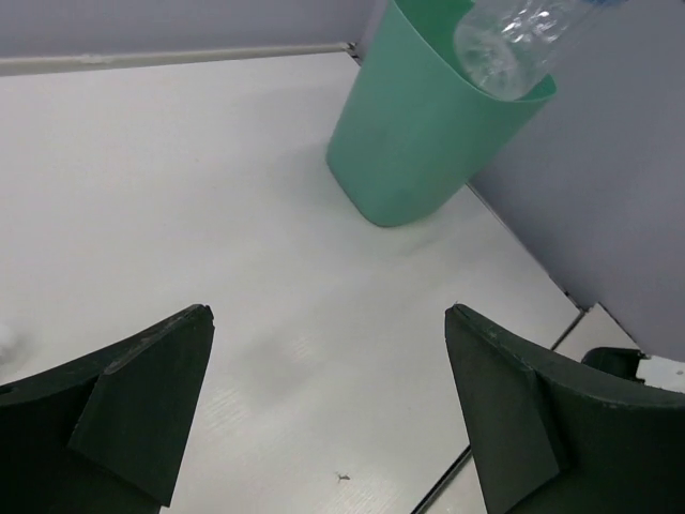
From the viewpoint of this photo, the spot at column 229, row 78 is seventy centimetres away.
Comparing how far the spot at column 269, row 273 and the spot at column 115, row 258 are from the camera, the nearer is the spot at column 115, row 258.
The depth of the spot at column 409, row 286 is sixty-one centimetres.
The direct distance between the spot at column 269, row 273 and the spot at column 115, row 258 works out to seventeen centimetres.
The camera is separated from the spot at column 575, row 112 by sixty-seven centimetres.
